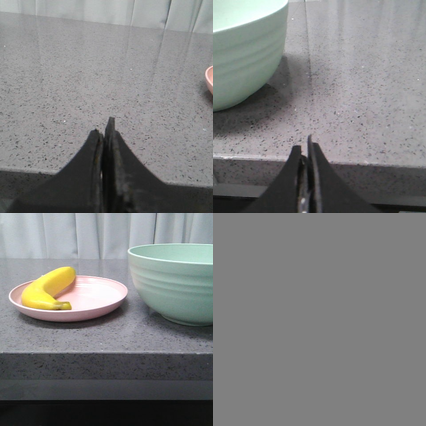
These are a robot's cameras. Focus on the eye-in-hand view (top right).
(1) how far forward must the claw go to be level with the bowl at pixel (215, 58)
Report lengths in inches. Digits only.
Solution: 2.6
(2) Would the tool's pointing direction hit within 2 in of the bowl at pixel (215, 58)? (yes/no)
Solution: No
